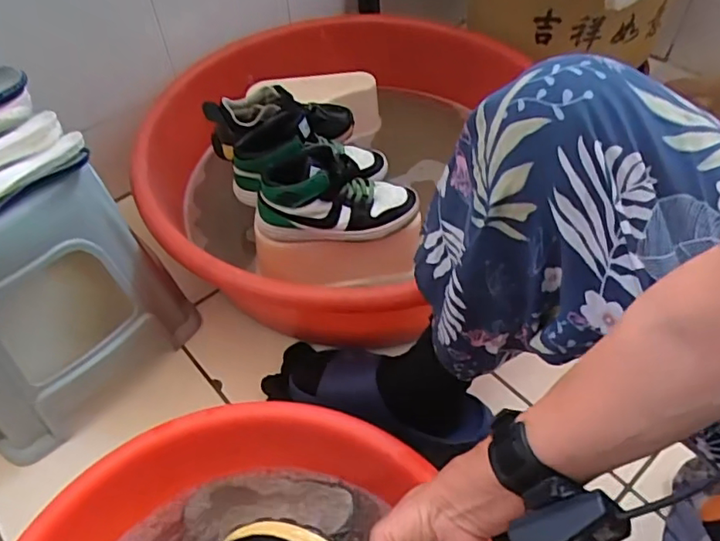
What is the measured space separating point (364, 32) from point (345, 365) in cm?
60.7

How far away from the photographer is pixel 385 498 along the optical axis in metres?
0.615

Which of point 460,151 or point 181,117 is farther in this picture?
point 181,117

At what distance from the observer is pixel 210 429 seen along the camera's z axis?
1.981 feet

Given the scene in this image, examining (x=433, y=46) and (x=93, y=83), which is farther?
(x=93, y=83)

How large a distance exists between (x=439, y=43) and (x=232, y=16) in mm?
457

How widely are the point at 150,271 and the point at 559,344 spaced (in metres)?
0.550

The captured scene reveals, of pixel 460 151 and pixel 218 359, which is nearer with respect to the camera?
pixel 460 151

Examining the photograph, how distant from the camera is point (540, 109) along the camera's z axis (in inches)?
15.47

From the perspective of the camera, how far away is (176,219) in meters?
0.808

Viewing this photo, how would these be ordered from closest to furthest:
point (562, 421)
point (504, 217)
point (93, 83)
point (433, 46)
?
point (562, 421)
point (504, 217)
point (433, 46)
point (93, 83)

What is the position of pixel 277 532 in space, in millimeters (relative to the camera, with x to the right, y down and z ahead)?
(-67, 215, 469)

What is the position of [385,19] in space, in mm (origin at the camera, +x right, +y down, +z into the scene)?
(45, -435, 994)

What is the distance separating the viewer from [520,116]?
40.3cm

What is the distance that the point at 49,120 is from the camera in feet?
2.073

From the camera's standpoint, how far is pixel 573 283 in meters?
0.421

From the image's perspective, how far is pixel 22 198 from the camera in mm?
581

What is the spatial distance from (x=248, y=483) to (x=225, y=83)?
67.5 cm

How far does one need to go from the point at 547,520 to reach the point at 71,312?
770mm

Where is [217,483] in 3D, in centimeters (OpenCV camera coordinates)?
(-16.2, 24.1, 64.9)

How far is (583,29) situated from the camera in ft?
3.020

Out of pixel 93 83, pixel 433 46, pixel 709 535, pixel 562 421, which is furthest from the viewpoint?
pixel 93 83

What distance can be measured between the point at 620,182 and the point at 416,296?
0.303 meters
